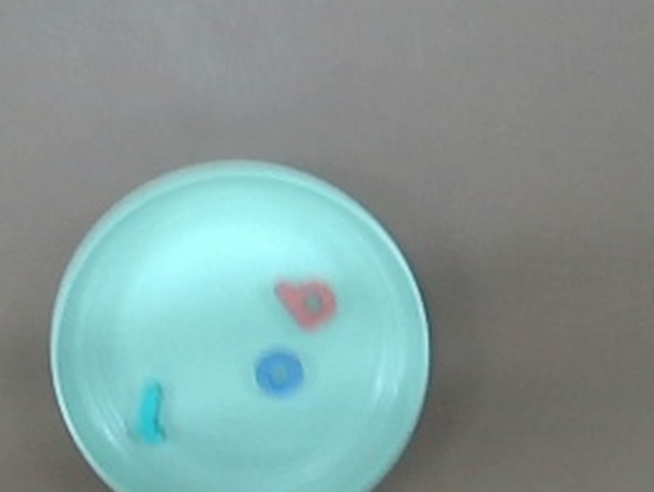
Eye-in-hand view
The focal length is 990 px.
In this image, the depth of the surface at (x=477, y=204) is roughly 54 centimeters.
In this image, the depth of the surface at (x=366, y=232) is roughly 51 centimeters.
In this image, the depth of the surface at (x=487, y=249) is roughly 54 centimeters.
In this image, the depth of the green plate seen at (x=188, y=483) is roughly 53 centimeters.
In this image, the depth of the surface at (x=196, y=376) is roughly 53 centimeters.
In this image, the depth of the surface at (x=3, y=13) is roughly 51 centimeters.
